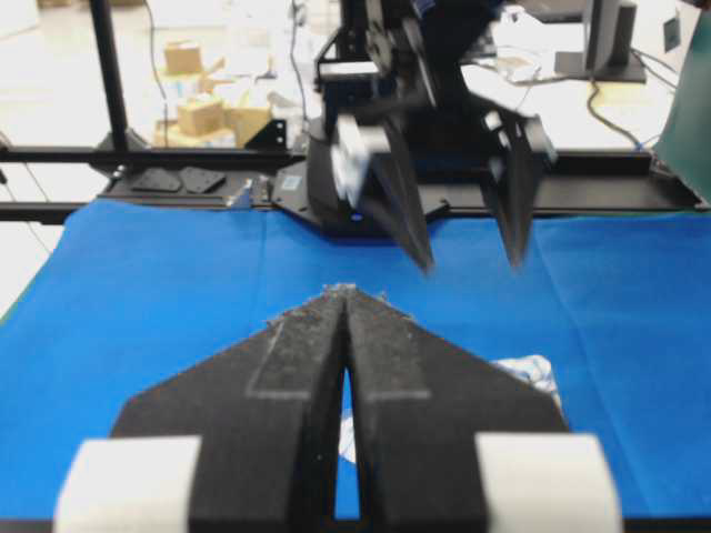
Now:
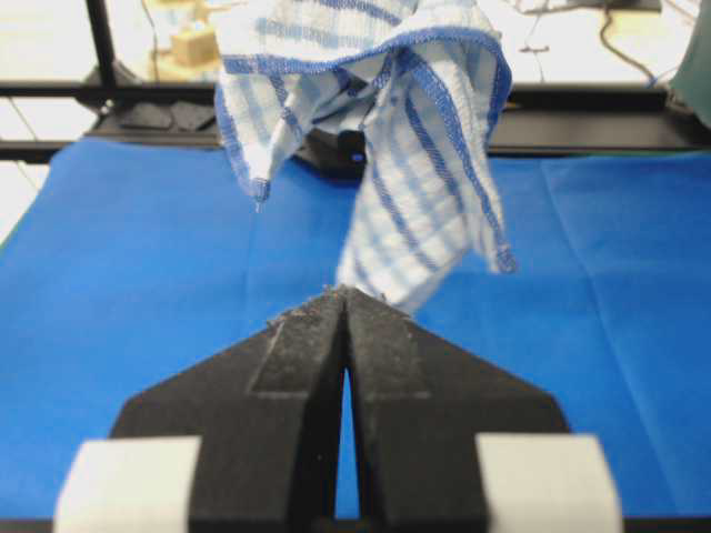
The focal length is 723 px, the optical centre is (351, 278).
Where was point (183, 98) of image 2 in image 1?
[192, 163]
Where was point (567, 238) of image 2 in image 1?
[556, 292]
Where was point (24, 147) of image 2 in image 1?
[39, 208]
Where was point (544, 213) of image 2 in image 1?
[535, 270]
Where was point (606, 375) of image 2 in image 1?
[593, 421]
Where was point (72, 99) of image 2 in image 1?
[86, 164]
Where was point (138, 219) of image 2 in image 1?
[148, 275]
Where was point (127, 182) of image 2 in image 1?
[137, 241]
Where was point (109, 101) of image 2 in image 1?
[121, 166]
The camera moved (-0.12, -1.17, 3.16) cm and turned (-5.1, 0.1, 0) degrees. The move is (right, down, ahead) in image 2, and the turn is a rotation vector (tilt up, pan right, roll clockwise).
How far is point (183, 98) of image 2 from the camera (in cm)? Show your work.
In image 1: (192, 163)
Lens distortion: small
Corrected for the turn = (192, 163) rotated by (5.1, -0.1, 0) degrees = (188, 96)
Parallax in x = 188 - 183 = 5 px, too small to triangulate
Estimated depth ≈ 100.1 cm
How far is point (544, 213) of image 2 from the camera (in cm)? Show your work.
In image 1: (535, 270)
Lens distortion: small
Corrected for the turn = (535, 270) rotated by (5.1, -0.1, 0) degrees = (535, 205)
Parallax in x = 535 - 544 = -9 px, too small to triangulate
Estimated depth ≈ 69.7 cm
